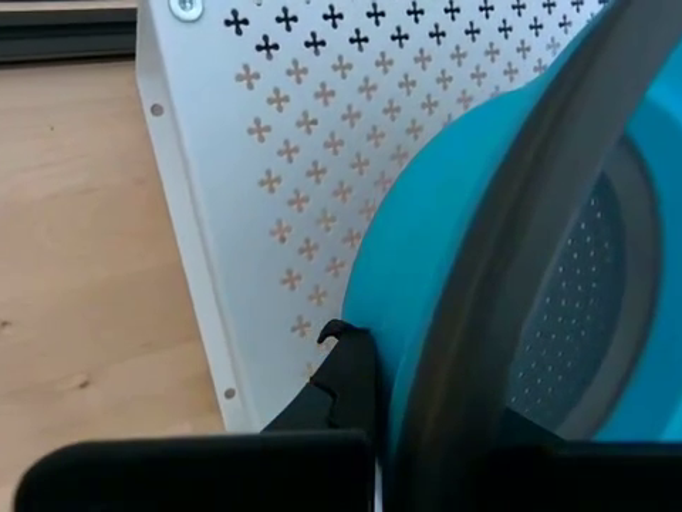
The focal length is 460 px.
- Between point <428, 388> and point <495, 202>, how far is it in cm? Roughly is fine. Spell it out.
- Three centimetres.
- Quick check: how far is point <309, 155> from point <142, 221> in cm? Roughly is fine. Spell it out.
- Fifteen centimetres.
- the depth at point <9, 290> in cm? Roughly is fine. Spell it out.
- Twenty-three centimetres.
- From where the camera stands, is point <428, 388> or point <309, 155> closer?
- Point <428, 388>.
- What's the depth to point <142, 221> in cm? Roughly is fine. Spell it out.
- Twenty-five centimetres.
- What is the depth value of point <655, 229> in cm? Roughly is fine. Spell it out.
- Seventeen centimetres.
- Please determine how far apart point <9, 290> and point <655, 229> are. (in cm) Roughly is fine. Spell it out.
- Thirty centimetres.
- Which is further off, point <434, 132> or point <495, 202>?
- Point <434, 132>.
